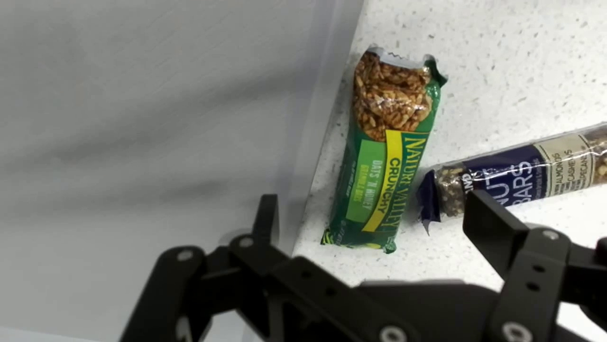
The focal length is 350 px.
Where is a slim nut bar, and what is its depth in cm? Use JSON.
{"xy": [517, 171], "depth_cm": 19.1}
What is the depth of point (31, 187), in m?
0.222
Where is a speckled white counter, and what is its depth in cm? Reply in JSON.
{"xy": [502, 57], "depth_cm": 17.8}
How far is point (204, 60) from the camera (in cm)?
17.9
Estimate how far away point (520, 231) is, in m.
0.118
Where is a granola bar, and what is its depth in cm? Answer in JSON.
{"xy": [387, 156], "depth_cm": 17.9}
